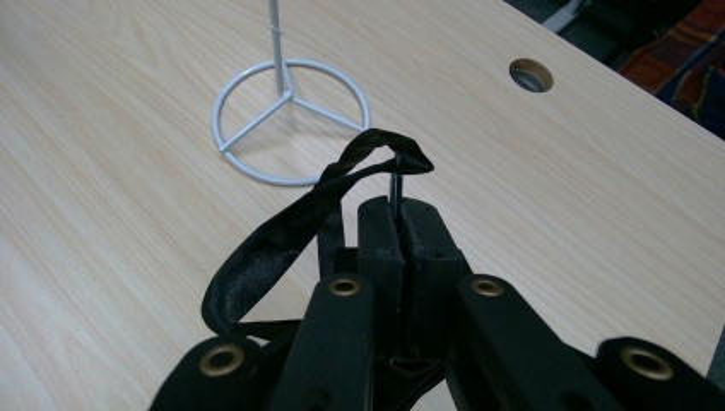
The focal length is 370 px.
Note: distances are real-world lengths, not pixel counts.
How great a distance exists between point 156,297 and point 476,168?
27.2 centimetres

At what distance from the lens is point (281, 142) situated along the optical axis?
0.317 meters

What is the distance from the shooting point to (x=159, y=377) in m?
0.230

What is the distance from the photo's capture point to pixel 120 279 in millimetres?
253

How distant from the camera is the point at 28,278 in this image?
247 mm

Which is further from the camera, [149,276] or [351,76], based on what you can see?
[351,76]

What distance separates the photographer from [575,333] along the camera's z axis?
0.908ft

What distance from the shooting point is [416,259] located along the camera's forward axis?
0.079 m

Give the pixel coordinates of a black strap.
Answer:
(291, 232)

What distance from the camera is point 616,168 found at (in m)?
0.355

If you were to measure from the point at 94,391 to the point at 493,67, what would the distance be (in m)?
0.433

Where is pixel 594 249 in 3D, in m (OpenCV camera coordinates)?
(0.196, 0.037, 0.312)

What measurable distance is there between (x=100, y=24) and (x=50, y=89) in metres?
0.085

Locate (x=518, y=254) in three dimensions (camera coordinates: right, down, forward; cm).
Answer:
(12.7, 4.0, 30.0)

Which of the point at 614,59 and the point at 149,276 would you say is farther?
the point at 614,59

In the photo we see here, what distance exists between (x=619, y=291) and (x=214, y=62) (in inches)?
15.97

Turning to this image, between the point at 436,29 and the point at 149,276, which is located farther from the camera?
the point at 436,29

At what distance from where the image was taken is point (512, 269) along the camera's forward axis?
0.962ft
